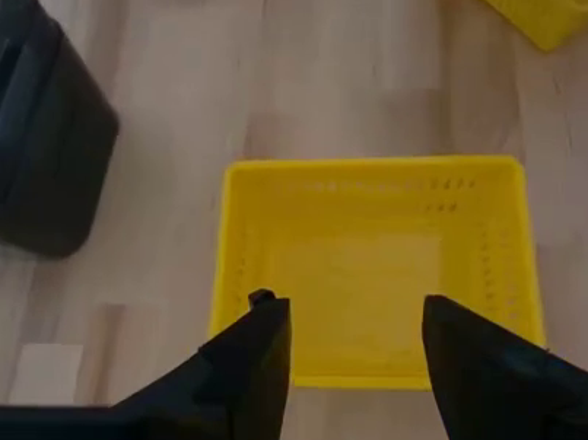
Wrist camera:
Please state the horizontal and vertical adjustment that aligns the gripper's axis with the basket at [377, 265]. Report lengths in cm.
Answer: It's 2.4 centimetres right and 6.3 centimetres down.
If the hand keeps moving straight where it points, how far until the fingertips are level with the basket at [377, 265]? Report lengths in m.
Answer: 0.179 metres in the pointing direction.
